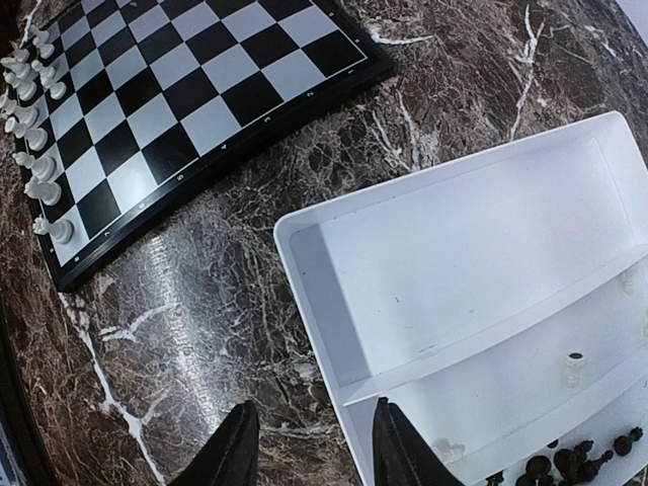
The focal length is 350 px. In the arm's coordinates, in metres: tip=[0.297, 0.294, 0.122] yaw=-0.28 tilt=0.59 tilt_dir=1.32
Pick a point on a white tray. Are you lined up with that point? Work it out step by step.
White tray: pixel (449, 282)
Where the gripper would land: (320, 368)
Gap right in the image ≈ 0.078 m
Gap up in the image ≈ 0.042 m
Image right, in the arm's axes = (cos(yaw), sin(yaw)) = (cos(-0.28), sin(-0.28)) = (0.961, -0.276)
Image up, in the arm's axes = (-sin(yaw), cos(yaw)) = (0.276, 0.961)
Move = gap right × image right + gap up × image up = 0.078 × (0.961, -0.276) + 0.042 × (0.276, 0.961) = (0.087, 0.019) m
Goal = tip + move = (0.297, 0.294) + (0.087, 0.019) = (0.384, 0.313) m
Length of the move = √(0.087² + 0.019²) = 0.089 m
Lined up (within 0.02 m)? 0.089 ≥ 0.02, so no
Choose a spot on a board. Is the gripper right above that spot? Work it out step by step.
Board: pixel (183, 86)
Where the gripper would land: (320, 368)
Gap right in the image ≈ -0.092 m
Gap up in the image ≈ 0.176 m
Image right, in the arm's axes = (cos(yaw), sin(yaw)) = (cos(-0.28), sin(-0.28)) = (0.961, -0.276)
Image up, in the arm's axes = (-sin(yaw), cos(yaw)) = (0.276, 0.961)
Move = gap right × image right + gap up × image up = -0.092 × (0.961, -0.276) + 0.176 × (0.276, 0.961) = (-0.040, 0.195) m
Goal = tip + move = (0.297, 0.294) + (-0.040, 0.195) = (0.257, 0.489) m
Length of the move = √((-0.040)² + 0.195²) = 0.199 m
Lined up (within 0.02 m)? 0.199 ≥ 0.02, so no
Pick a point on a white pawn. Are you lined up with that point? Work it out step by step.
White pawn: pixel (42, 166)
Where the gripper would land: (320, 368)
Gap right in the image ≈ -0.207 m
Gap up in the image ≈ 0.126 m
Image right, in the arm's axes = (cos(yaw), sin(yaw)) = (cos(-0.28), sin(-0.28)) = (0.961, -0.276)
Image up, in the arm's axes = (-sin(yaw), cos(yaw)) = (0.276, 0.961)
Move = gap right × image right + gap up × image up = -0.207 × (0.961, -0.276) + 0.126 × (0.276, 0.961) = (-0.164, 0.178) m
Goal = tip + move = (0.297, 0.294) + (-0.164, 0.178) = (0.133, 0.472) m
Length of the move = √((-0.164)² + 0.178²) = 0.242 m
Lined up (within 0.02 m)? 0.242 ≥ 0.02, so no
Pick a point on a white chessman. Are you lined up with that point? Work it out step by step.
White chessman: pixel (59, 230)
Where the gripper would land: (320, 368)
Gap right in the image ≈ -0.177 m
Gap up in the image ≈ 0.076 m
Image right, in the arm's axes = (cos(yaw), sin(yaw)) = (cos(-0.28), sin(-0.28)) = (0.961, -0.276)
Image up, in the arm's axes = (-sin(yaw), cos(yaw)) = (0.276, 0.961)
Move = gap right × image right + gap up × image up = -0.177 × (0.961, -0.276) + 0.076 × (0.276, 0.961) = (-0.149, 0.122) m
Goal = tip + move = (0.297, 0.294) + (-0.149, 0.122) = (0.148, 0.416) m
Length of the move = √((-0.149)² + 0.122²) = 0.193 m
Lined up (within 0.02 m)? 0.193 ≥ 0.02, so no
